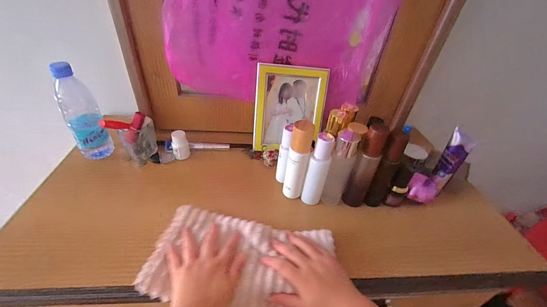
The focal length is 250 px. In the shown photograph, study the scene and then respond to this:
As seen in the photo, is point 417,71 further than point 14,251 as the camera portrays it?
Yes

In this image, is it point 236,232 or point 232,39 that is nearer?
point 236,232

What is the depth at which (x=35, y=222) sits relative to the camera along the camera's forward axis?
1.454 feet

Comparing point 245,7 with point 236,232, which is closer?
point 236,232

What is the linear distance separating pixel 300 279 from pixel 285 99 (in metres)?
0.403

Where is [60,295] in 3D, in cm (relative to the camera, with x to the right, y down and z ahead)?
(-31.1, 20.8, 36.5)

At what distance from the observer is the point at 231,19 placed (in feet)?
1.692

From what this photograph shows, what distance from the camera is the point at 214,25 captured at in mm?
505

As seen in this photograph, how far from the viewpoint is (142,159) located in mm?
589

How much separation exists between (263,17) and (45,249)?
0.591m

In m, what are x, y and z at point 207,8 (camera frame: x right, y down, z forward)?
(-0.128, -0.281, 0.482)

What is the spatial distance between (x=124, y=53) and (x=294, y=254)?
20.76 inches

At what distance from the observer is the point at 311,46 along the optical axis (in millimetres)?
570

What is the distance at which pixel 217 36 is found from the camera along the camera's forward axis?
52.0cm

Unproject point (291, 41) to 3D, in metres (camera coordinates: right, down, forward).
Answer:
(0.041, -0.254, 0.563)

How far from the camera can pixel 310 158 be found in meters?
0.477

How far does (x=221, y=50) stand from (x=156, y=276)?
1.454ft

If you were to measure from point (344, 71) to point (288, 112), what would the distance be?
6.54 inches

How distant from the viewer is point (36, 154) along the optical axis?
1.303 meters

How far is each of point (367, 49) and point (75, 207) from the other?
2.306ft

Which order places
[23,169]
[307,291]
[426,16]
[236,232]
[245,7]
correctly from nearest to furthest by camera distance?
1. [307,291]
2. [236,232]
3. [245,7]
4. [426,16]
5. [23,169]

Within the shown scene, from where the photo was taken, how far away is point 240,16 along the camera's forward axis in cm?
51.9

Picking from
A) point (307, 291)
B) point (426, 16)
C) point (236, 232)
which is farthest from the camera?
point (426, 16)
